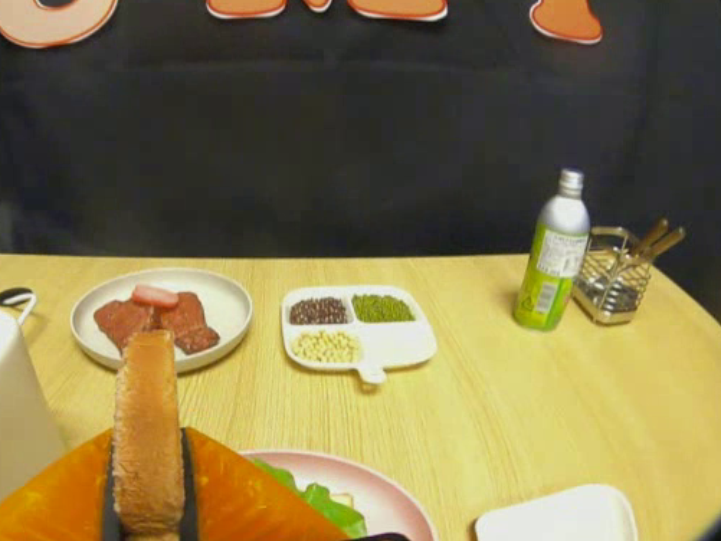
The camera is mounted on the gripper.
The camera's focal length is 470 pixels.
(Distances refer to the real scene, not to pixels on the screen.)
[INFO] line length pixel 300,282 to pixel 353,452: 33.3 centimeters
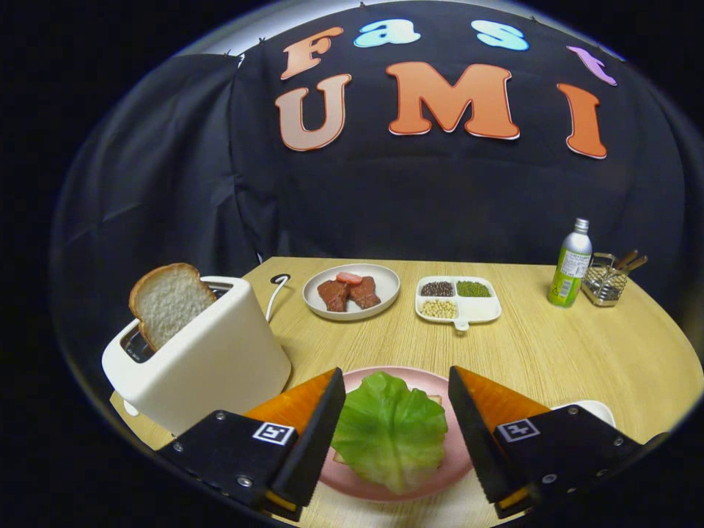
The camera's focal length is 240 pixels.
[INFO] line length pixel 508,129 to pixel 526,240: 39.2 centimeters
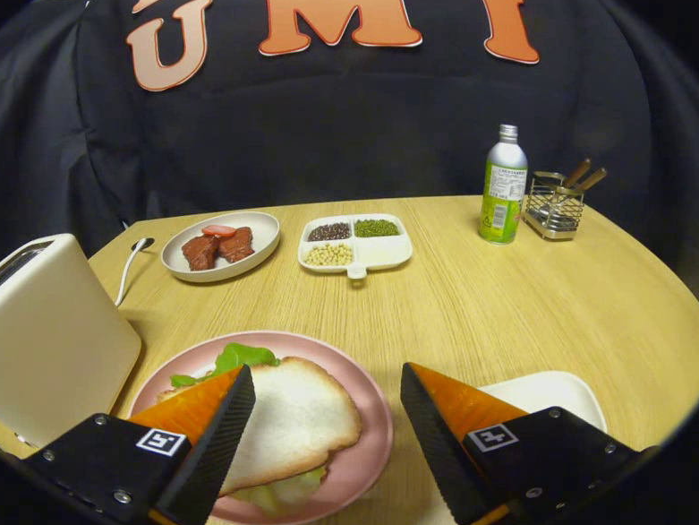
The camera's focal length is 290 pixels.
[INFO] line length pixel 532,247 to pixel 526,324: 20.5 centimeters
